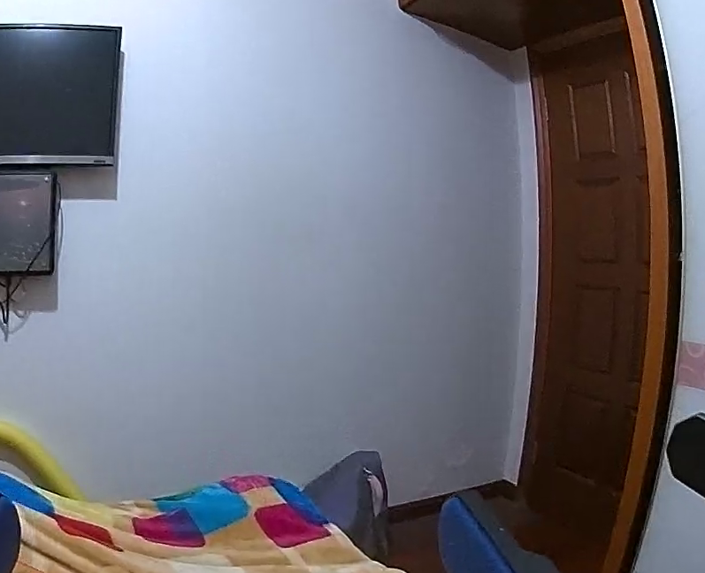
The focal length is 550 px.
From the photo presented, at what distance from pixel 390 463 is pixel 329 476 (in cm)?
39.6

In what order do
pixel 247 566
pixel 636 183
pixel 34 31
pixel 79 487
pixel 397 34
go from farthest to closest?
pixel 397 34 > pixel 636 183 > pixel 79 487 > pixel 34 31 > pixel 247 566

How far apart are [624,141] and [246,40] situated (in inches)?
57.25

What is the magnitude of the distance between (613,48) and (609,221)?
28.06 inches

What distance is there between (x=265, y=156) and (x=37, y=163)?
723 millimetres

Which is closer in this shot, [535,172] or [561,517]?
[561,517]

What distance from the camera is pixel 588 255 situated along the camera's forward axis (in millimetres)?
2084

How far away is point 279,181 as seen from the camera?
1.760m

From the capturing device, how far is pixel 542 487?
220.4 cm

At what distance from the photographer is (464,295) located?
2.209m

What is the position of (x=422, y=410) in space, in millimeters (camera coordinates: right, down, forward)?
(287, 481, 2113)

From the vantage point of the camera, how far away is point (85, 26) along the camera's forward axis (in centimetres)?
133.9

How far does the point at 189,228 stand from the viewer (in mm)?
1602

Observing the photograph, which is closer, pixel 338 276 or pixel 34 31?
pixel 34 31

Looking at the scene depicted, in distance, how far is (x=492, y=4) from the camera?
1922mm

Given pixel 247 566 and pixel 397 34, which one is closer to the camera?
pixel 247 566

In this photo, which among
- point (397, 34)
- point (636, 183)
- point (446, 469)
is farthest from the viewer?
point (446, 469)

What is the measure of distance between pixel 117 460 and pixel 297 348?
694mm

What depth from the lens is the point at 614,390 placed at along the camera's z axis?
1938 millimetres

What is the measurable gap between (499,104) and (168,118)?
1488 millimetres

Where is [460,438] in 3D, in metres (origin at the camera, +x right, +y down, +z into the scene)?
(0.480, 0.629, 2.244)

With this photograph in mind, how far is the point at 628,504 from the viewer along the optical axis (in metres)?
1.168

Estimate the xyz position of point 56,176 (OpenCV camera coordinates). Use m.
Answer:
(-0.799, -0.327, 1.325)
